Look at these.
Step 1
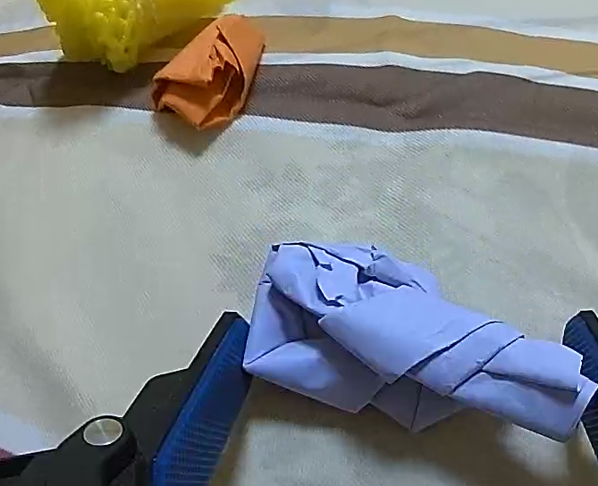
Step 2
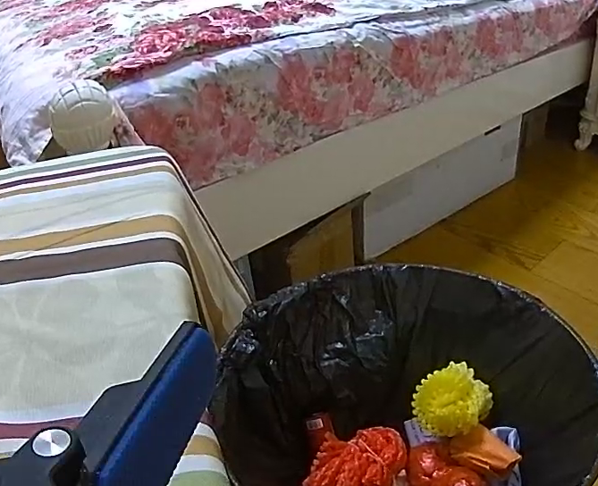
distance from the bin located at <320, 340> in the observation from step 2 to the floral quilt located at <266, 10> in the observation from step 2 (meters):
0.740
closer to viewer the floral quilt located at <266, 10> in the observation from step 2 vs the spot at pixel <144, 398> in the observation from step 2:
spot at pixel <144, 398> in the observation from step 2
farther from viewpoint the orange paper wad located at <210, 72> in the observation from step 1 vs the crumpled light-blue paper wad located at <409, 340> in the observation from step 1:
orange paper wad
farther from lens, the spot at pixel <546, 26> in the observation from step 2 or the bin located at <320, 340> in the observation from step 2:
spot at pixel <546, 26> in the observation from step 2
